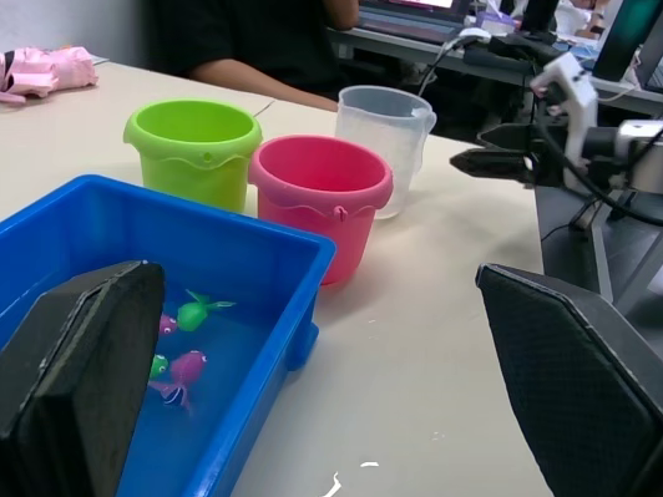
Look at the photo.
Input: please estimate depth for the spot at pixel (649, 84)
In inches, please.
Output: ~41.9 inches
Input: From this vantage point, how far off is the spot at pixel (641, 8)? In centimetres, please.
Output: ~102.8 centimetres
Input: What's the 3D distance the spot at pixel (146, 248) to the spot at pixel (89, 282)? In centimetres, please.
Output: ~29.5 centimetres
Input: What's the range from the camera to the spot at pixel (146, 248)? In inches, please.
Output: ~13.9 inches
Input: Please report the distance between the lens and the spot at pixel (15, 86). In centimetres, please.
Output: ~62.3 centimetres
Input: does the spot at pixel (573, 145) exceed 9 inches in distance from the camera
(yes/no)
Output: Yes
